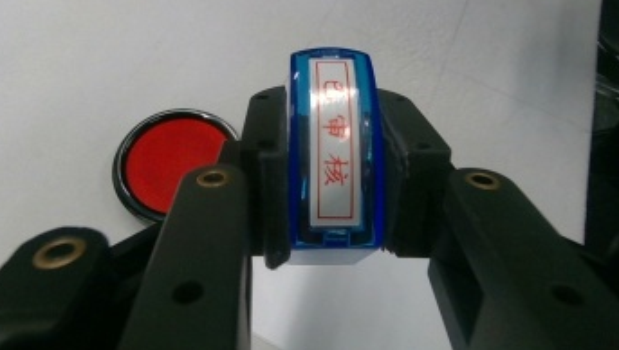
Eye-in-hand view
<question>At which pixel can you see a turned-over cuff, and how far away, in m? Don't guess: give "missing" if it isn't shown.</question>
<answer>missing</answer>
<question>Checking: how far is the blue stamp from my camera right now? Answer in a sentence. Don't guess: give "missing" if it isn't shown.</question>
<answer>The blue stamp appears at a camera distance of 0.096 metres.</answer>
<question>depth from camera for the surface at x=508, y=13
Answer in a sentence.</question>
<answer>Measured from the camera, the surface at x=508, y=13 is 0.310 metres away.</answer>
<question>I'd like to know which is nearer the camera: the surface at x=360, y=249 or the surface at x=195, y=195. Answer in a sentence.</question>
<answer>Looking at the surface at x=360, y=249 and the surface at x=195, y=195, the camera sits closer to the surface at x=195, y=195.</answer>
